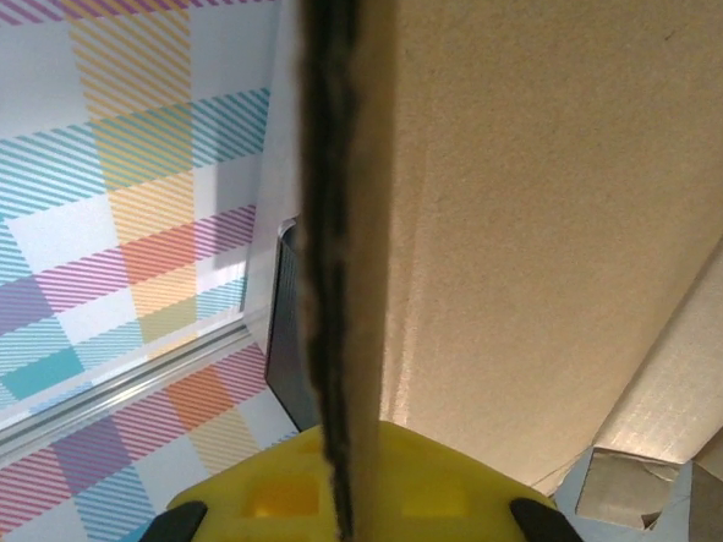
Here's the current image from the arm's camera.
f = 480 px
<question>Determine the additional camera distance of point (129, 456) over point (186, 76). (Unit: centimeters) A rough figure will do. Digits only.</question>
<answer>32</answer>
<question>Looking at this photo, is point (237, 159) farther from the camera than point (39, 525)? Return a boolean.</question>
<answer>False</answer>
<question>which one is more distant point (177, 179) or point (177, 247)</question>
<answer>point (177, 247)</answer>
